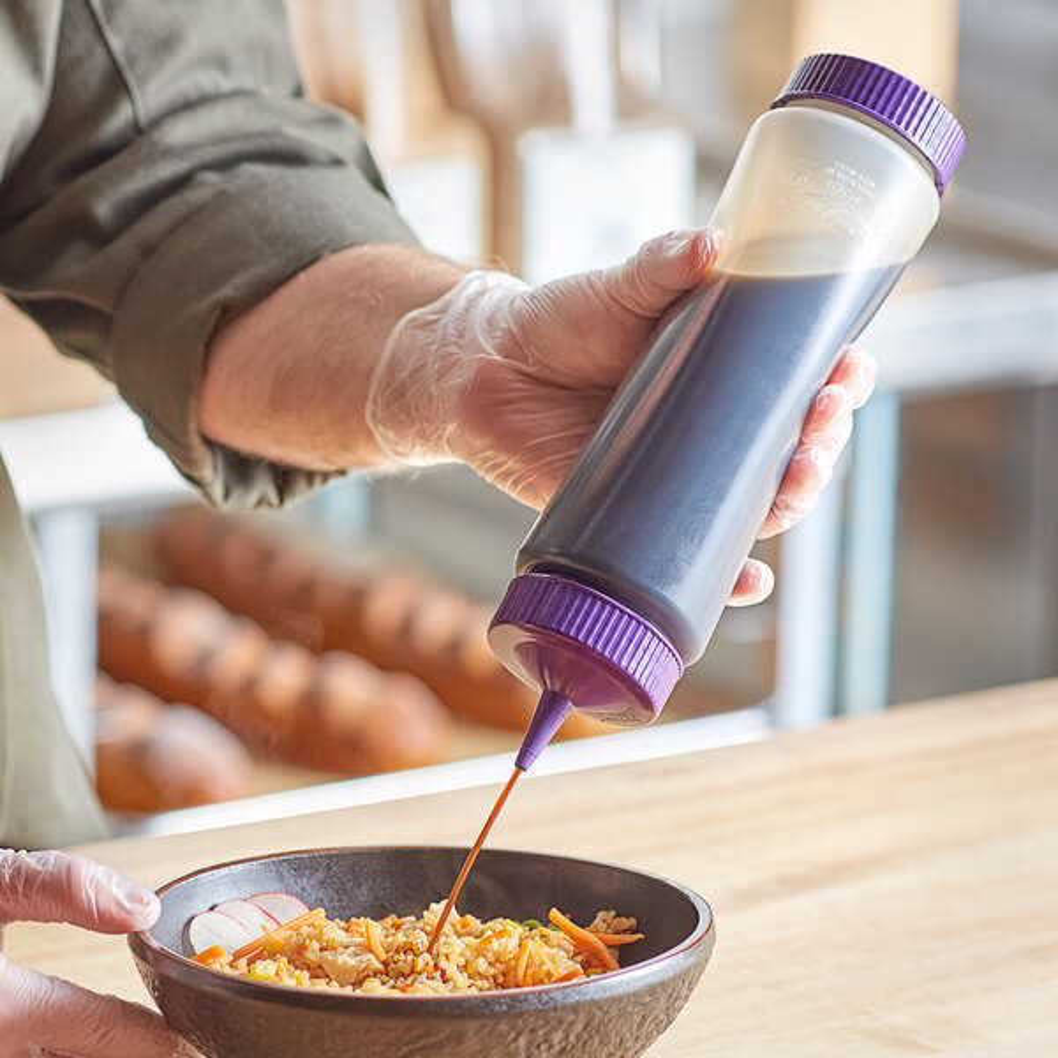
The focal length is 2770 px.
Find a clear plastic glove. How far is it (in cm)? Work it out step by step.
Location: (565, 378)
Edges: (381, 360), (857, 406)
Size in pixels = sqrt((857 - 381)^2 + (406 - 360)^2) = 478 px
Actual size ≈ 18.0 cm
Depth = focal length * actual size / size in pixels = 2770 * 18.0 / 478 = 104.3 cm
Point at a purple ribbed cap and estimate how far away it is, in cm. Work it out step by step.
Location: (884, 104)
Edges: (801, 62), (963, 147)
Size in pixels = sqrt((963 - 801)^2 + (147 - 62)^2) = 183 px
Actual size ≈ 5.9 cm
Depth = focal length * actual size / size in pixels = 2770 * 5.9 / 183 = 89.3 cm
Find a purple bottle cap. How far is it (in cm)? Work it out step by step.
Location: (581, 653)
Edges: (498, 609), (665, 700)
Size in pixels = sqrt((665 - 498)^2 + (700 - 609)^2) = 190 px
Actual size ≈ 5.8 cm
Depth = focal length * actual size / size in pixels = 2770 * 5.8 / 190 = 84.6 cm
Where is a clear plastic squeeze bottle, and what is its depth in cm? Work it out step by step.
Location: (722, 394)
Edges: (521, 764), (901, 76)
Size in pixels = sqrt((901 - 521)^2 + (764 - 76)^2) = 786 px
Actual size ≈ 24.9 cm
Depth = focal length * actual size / size in pixels = 2770 * 24.9 / 786 = 87.8 cm
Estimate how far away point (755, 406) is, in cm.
87.3
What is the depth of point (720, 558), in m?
0.86
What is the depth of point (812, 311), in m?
0.89
